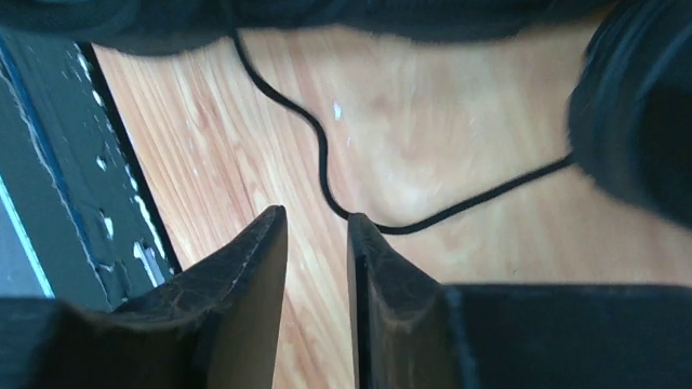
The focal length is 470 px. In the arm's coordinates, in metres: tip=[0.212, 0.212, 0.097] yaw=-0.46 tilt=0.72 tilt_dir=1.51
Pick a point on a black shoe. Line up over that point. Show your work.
Black shoe: at (683, 116)
Spot straight below the gripper: (382, 160)
Error right in the image ~ 0.099 m
Error up in the image ~ 0.035 m
Image right, in the arm's axes = (cos(yaw), sin(yaw)) = (cos(-0.46), sin(-0.46)) = (0.896, -0.444)
Image up, in the arm's axes = (-sin(yaw), cos(yaw)) = (0.444, 0.896)
Move = error right * image right + error up * image up = 0.099 * (0.896, -0.444) + 0.035 * (0.444, 0.896) = (0.104, -0.013) m
Goal = tip + move = (0.212, 0.212) + (0.104, -0.013) = (0.316, 0.199) m
Distance to move = sqrt(0.104**2 + (-0.013)**2) = 0.105 m
Lined up before the move (within 0.02 m)? 0.105 >= 0.02, so no
